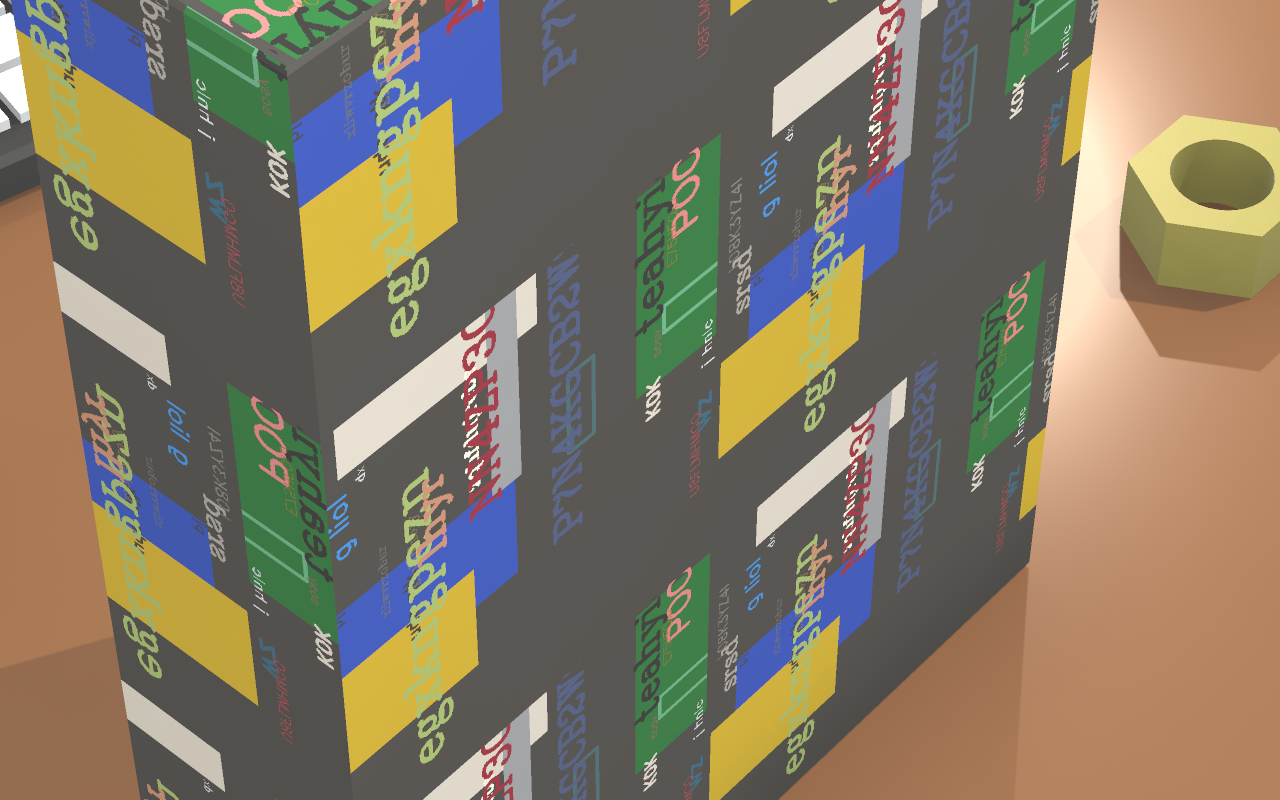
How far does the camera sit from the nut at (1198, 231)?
826 millimetres
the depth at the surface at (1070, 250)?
849 millimetres
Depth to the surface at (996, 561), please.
764 millimetres
